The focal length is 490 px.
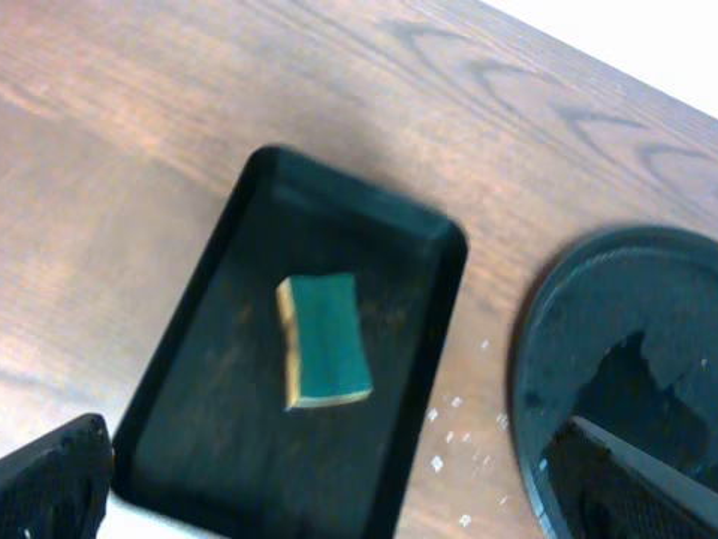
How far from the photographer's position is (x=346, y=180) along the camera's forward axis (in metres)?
0.387

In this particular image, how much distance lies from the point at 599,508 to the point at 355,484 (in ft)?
0.943

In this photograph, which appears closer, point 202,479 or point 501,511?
point 202,479

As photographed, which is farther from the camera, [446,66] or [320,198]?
[446,66]

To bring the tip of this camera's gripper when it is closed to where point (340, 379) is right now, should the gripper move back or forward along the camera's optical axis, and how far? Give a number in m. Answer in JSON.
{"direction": "forward", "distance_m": 0.236}

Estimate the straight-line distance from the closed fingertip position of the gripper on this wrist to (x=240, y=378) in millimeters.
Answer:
268

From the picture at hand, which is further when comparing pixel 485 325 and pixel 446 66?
pixel 446 66

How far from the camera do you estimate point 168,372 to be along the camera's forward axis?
0.334 meters

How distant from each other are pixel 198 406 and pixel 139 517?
0.076 m

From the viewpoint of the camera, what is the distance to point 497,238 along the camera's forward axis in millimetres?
446

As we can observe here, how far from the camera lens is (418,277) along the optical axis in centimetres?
41.0

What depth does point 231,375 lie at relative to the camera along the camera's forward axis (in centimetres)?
34.6

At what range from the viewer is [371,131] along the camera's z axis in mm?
447

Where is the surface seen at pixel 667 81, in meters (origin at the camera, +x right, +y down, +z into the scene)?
(0.337, -0.205, 0.546)

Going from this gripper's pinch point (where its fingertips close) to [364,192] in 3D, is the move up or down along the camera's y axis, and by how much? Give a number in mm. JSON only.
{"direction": "up", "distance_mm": 96}

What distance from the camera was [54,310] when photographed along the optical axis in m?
0.329

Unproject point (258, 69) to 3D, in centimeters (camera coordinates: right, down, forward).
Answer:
(-9.3, -18.2, 43.7)

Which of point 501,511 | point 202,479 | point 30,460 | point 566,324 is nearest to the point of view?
point 30,460

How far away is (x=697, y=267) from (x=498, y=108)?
24.8 cm

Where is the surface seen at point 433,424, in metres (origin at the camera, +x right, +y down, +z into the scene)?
(0.056, 0.119, 0.376)

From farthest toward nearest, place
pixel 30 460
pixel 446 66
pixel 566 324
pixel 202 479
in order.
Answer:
pixel 446 66 → pixel 566 324 → pixel 202 479 → pixel 30 460

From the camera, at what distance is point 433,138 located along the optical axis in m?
0.463

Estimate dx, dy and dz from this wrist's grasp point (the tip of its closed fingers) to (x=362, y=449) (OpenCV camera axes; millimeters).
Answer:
(9, 97, 258)

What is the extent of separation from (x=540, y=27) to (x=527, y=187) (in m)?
0.199

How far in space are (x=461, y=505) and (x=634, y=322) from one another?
232mm

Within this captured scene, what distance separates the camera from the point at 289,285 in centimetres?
34.4

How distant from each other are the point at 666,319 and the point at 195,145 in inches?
17.68
